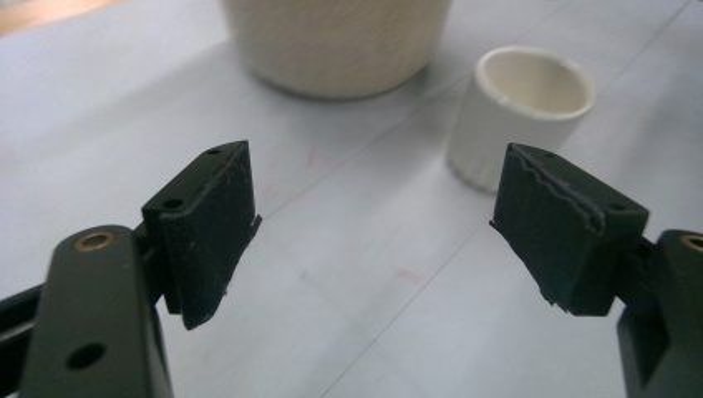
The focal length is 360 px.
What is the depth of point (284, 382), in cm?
16.3
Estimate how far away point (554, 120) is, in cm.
17.9
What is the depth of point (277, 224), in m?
0.21
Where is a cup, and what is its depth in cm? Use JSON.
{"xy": [528, 97], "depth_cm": 22.4}
